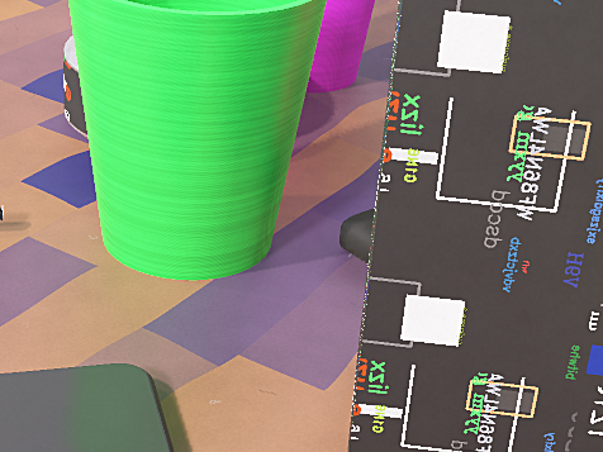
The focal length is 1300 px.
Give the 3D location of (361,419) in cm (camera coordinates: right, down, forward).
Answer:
(1.4, 4.6, 31.2)

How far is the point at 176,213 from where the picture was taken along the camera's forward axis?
1.400ft

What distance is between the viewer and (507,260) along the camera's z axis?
287 mm

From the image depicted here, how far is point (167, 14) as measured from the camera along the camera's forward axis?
0.384 m

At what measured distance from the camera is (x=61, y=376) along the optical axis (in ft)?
1.233

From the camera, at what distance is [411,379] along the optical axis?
305 mm

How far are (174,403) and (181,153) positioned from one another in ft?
0.265

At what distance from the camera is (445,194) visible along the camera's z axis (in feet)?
0.922

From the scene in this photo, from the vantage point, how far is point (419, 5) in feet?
0.858

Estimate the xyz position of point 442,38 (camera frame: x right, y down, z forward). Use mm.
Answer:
(29, -38, 264)

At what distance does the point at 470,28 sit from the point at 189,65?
14.8cm

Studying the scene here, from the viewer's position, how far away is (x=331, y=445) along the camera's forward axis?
1.219ft

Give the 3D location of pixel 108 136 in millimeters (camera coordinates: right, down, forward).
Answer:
(-63, -29, 421)

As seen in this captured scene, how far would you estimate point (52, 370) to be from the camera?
0.378m
